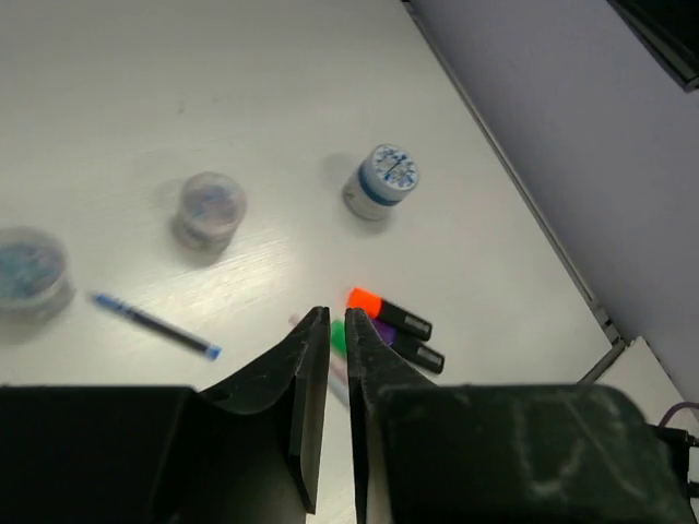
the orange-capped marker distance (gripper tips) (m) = 0.316
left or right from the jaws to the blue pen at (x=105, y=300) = left
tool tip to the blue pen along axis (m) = 0.124
